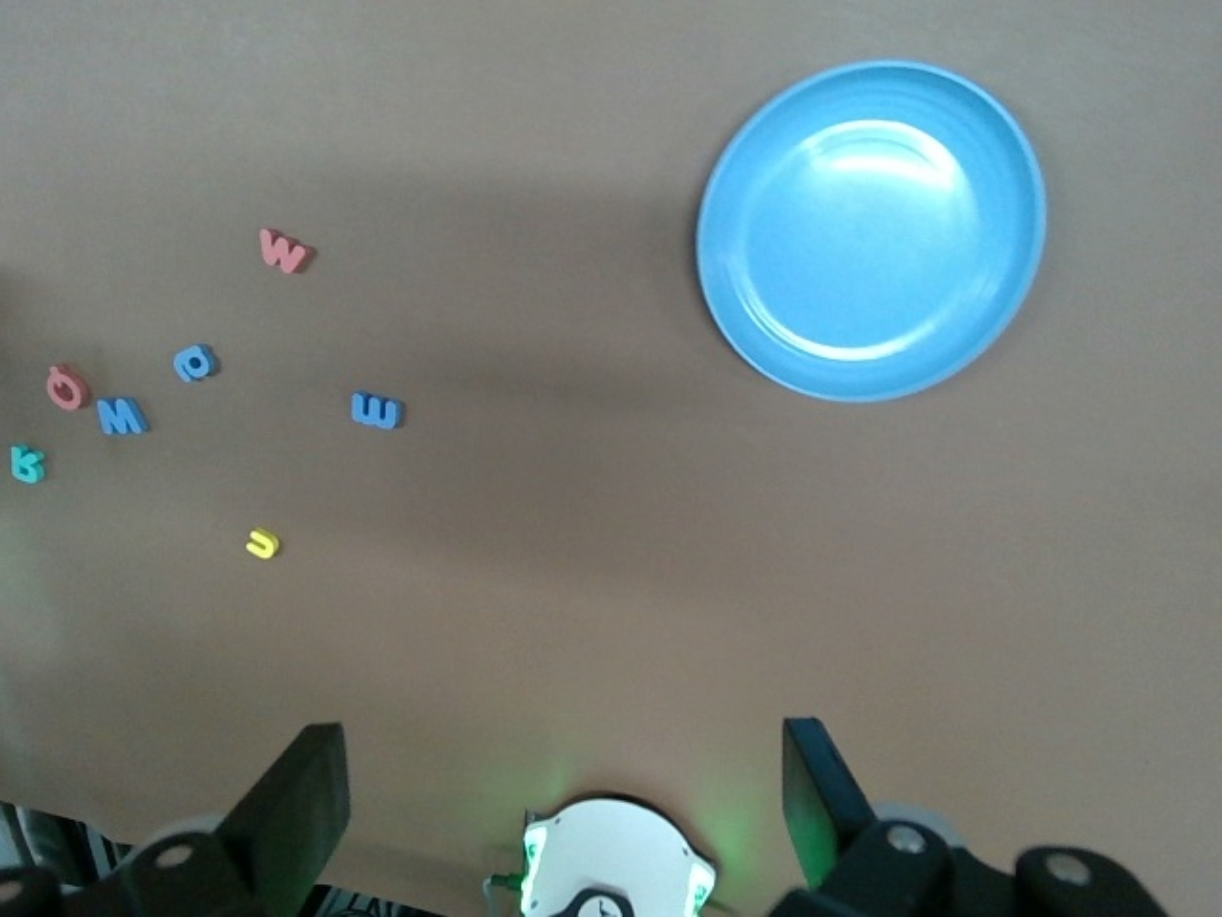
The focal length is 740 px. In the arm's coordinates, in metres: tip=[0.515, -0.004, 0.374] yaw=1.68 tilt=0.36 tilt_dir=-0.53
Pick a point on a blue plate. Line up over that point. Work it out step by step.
Blue plate: pixel (875, 209)
Where the gripper would land: (714, 335)
Error right in the picture ≈ 0.095 m
Error up in the picture ≈ 0.083 m
Picture right, in the arm's axes = (cos(yaw), sin(yaw)) = (cos(1.68), sin(1.68)) = (-0.109, 0.994)
Picture up, in the arm's axes = (-sin(yaw), cos(yaw)) = (-0.994, -0.109)
Move = error right × picture right + error up × picture up = 0.095 × (-0.109, 0.994) + 0.083 × (-0.994, -0.109) = (-0.093, 0.085) m
New position = tip + move = (0.515, -0.004) + (-0.093, 0.085) = (0.422, 0.081) m
Distance to move = √((-0.093)² + 0.085²) = 0.126 m
Lined up before moving (within 0.02 m)? 0.126 ≥ 0.02, so no
